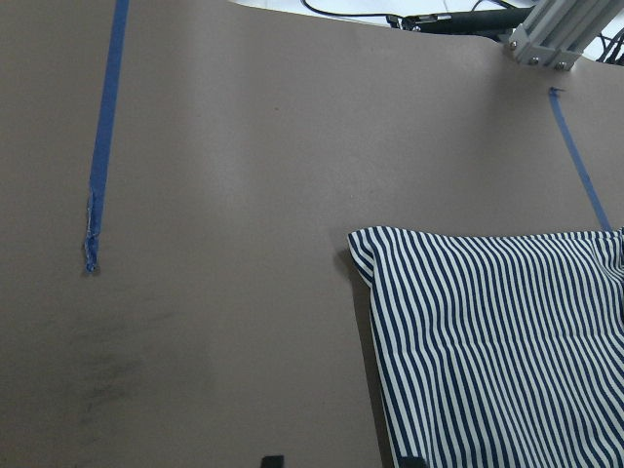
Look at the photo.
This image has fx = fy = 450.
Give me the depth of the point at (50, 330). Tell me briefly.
246 mm from the camera.
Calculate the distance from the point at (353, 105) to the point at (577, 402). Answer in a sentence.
They're about 273 mm apart.
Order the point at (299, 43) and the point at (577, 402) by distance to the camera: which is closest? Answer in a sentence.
Pretty sure it's the point at (577, 402).
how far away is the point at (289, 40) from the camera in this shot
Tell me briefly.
Depth: 396 mm.
